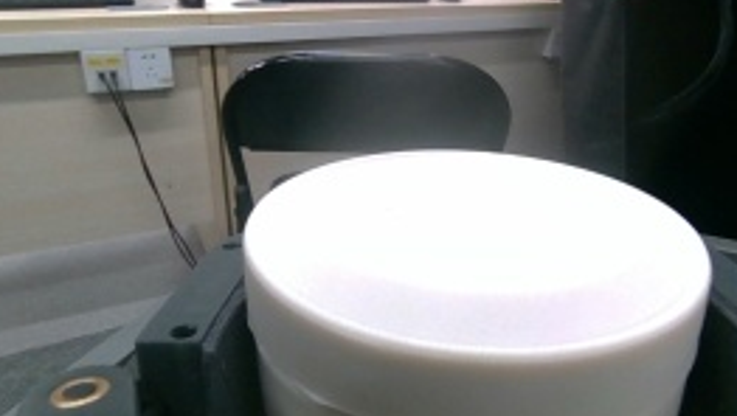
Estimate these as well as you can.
**Question:** When you look at this photo, can you tell me which of the two, point (713, 324) or point (153, 43), is positioned farther away from the camera that took it? Reply in plain English.
**Answer:** point (153, 43)

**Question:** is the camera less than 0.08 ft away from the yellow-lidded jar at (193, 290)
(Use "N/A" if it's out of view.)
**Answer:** N/A

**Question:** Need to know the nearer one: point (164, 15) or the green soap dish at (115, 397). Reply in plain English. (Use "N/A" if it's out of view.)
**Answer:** N/A

**Question:** Estimate how far from the lens point (724, 82) is. Roughly is fine. Reply in plain English.
**Answer:** 4 ft.

**Question:** Find the white jar and give the pixel. (Use "N/A" if it's out of view.)
**Answer:** (476, 358)

